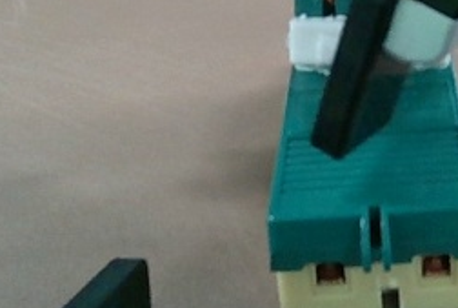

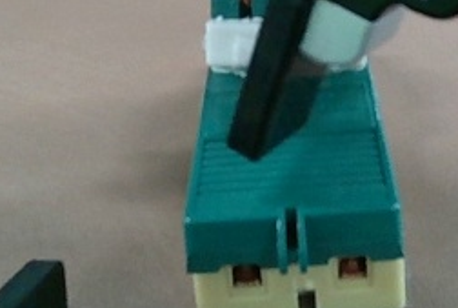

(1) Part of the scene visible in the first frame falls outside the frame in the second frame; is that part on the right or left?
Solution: Left
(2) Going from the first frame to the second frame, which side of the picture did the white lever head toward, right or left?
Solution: Left
